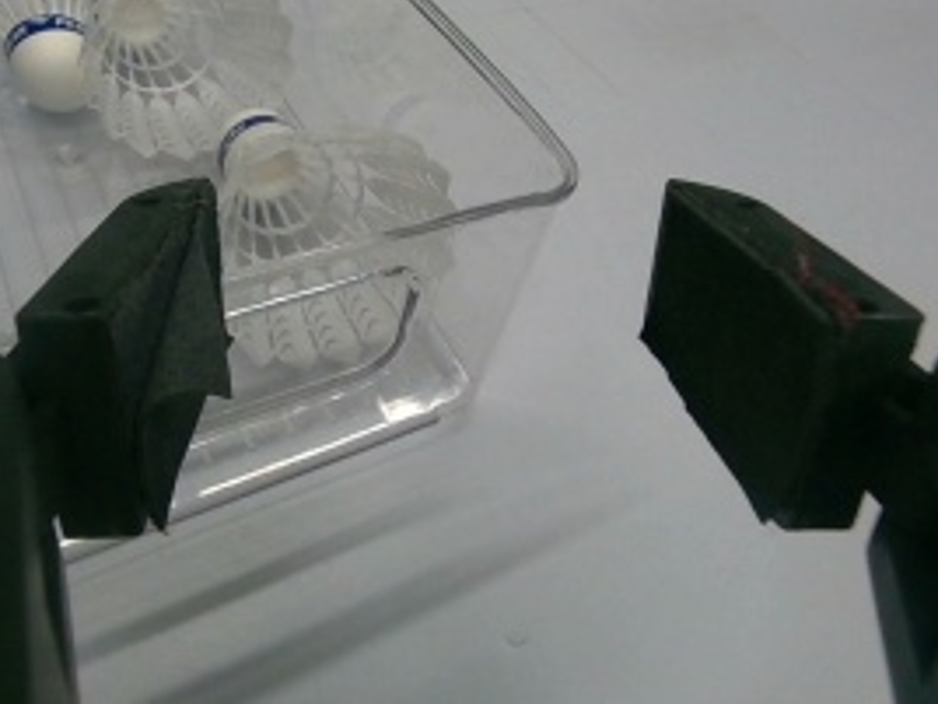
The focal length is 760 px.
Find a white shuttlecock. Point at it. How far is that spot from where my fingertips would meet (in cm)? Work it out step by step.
Where the fingertips would meet: at (433, 251), depth: about 10.8 cm
White shuttlecock: at (190, 29), depth: about 24.9 cm
Forward = object depth - fingertip depth = 24.9 - 10.8 = 14.1 cm
Right of the fingertips: about -7.4 cm
Down from the fingertips: about -7.9 cm
Straight-line distance = sqrt(forward^2 + right^2 + down^2) = sqrt(14.1^2 + (-7.4)^2 + (-7.9)^2) = 17.8 cm
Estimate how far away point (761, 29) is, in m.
0.383
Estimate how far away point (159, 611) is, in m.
0.151
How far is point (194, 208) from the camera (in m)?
0.098
